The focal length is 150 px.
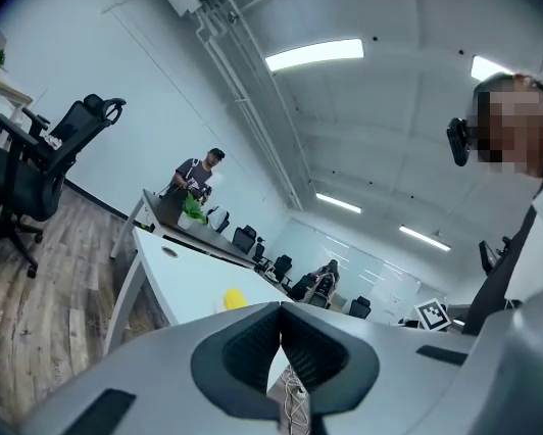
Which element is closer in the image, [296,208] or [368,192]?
[368,192]

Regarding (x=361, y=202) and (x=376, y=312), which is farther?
(x=361, y=202)

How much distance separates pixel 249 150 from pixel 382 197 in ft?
11.459

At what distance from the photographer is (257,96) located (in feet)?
9.106

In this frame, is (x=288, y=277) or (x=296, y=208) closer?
(x=288, y=277)

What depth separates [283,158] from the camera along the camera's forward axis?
13.247ft

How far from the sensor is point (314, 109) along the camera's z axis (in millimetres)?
2942

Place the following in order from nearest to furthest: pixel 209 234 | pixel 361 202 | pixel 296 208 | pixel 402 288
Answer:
pixel 209 234, pixel 402 288, pixel 361 202, pixel 296 208

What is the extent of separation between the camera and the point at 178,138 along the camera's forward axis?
2322 millimetres

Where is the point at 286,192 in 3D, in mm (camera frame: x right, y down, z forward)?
(503, -859, 5230)

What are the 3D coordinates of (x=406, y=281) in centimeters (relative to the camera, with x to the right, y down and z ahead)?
(350.2, 162.9, 300.6)

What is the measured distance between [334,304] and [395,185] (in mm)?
3195

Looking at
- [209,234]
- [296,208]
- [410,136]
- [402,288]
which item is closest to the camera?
[209,234]

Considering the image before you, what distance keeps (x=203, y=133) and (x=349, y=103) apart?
9.169 feet

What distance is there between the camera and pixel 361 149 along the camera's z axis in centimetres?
303.6

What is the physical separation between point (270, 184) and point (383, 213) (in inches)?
136.54

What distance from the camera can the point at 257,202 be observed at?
4.355 m

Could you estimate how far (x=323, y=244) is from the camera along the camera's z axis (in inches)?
176.32

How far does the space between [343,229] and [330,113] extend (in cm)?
316.0

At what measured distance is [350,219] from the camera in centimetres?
445.5

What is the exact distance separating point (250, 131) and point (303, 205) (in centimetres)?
305.7

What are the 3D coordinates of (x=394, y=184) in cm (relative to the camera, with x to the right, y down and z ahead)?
(297.7, -84.4, 311.5)

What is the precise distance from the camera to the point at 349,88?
2095 millimetres
